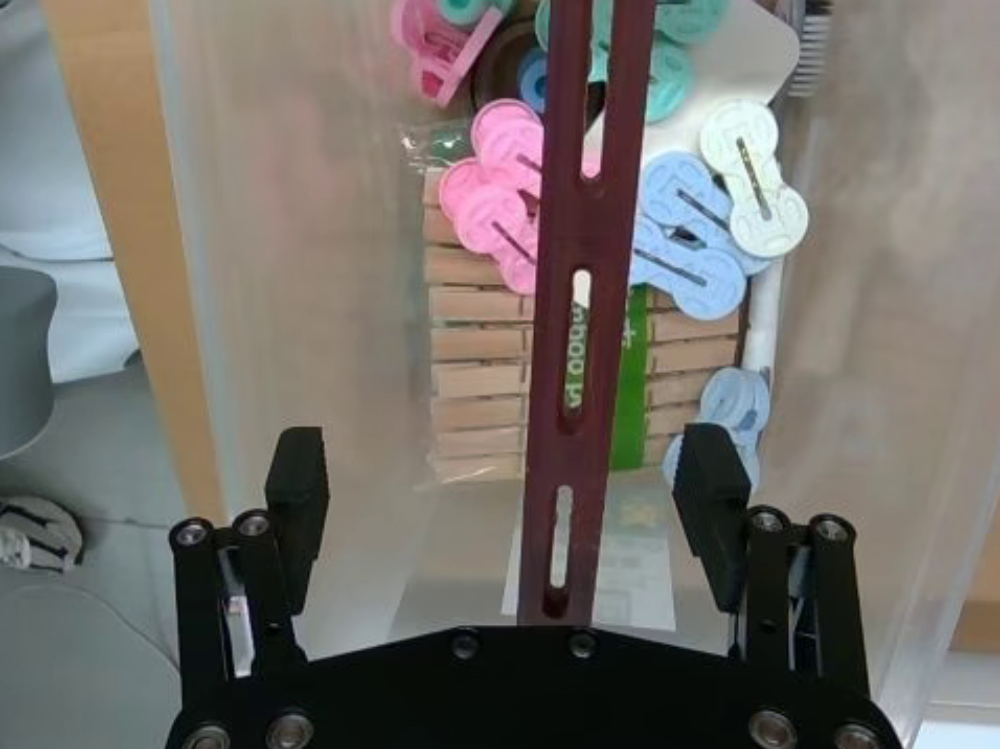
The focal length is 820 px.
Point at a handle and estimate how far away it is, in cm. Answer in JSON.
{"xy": [580, 241], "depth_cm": 15.1}
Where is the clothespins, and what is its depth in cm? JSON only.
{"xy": [503, 187], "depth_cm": 26.0}
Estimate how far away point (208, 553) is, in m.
0.150
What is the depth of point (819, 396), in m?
0.341
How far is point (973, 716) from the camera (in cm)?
35.7
